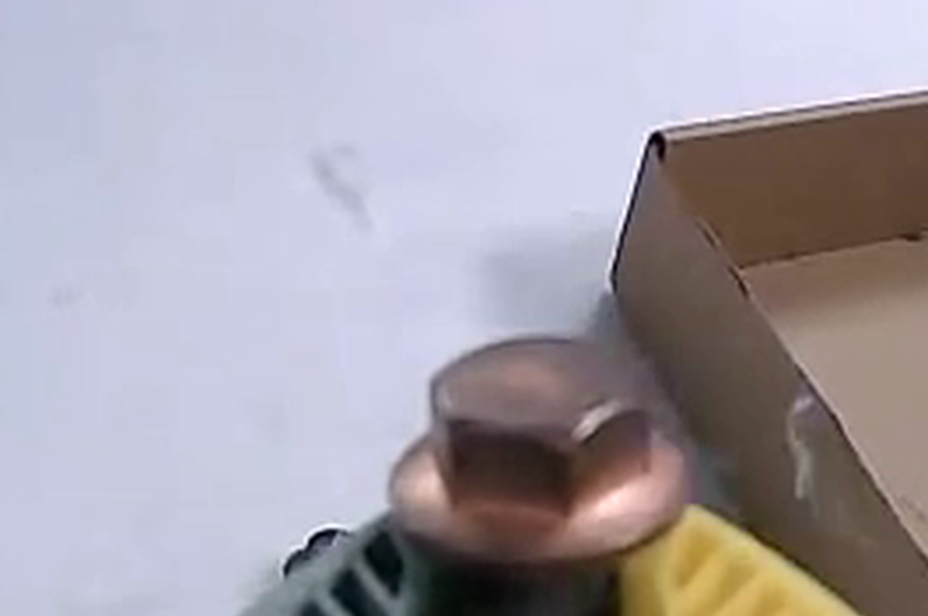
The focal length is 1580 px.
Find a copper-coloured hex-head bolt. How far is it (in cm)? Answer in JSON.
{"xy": [537, 470], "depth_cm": 11.3}
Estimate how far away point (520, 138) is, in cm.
44.6
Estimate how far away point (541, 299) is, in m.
0.402
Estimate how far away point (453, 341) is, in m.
0.385
